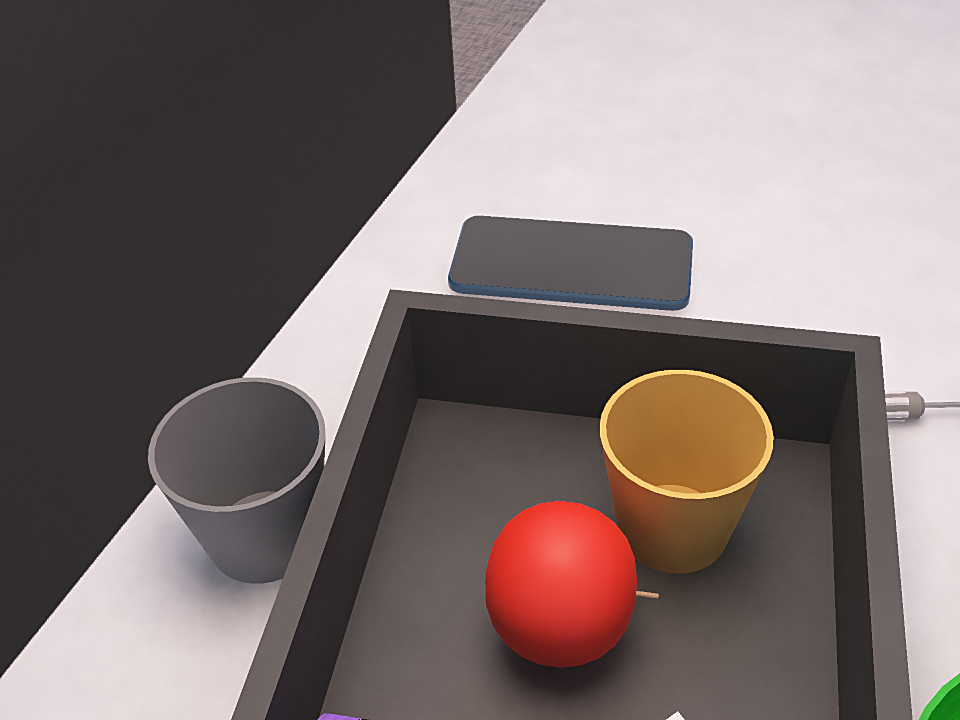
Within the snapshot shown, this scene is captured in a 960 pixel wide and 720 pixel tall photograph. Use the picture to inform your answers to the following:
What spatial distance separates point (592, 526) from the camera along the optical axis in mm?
500

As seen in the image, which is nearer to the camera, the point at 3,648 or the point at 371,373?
the point at 371,373

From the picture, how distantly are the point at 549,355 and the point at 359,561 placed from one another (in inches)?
5.96

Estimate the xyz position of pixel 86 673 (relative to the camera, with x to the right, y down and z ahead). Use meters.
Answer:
(-0.190, 0.152, 0.542)

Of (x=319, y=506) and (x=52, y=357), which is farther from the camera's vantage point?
(x=52, y=357)

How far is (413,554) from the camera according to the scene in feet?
1.90

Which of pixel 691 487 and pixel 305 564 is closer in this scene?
pixel 305 564

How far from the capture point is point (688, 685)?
0.52m

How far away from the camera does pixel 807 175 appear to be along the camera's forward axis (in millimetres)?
800

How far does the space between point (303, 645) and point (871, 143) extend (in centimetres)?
57.3

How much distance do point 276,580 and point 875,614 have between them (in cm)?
29.0

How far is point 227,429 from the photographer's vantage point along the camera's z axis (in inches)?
22.94

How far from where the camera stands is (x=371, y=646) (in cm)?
54.3

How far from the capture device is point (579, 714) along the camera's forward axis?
513 mm

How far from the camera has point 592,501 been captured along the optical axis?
0.60 m

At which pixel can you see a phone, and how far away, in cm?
[573,262], 73.0 cm

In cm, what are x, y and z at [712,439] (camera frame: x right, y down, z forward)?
(11.9, 4.1, 57.2)

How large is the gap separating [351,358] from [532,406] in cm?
12.1
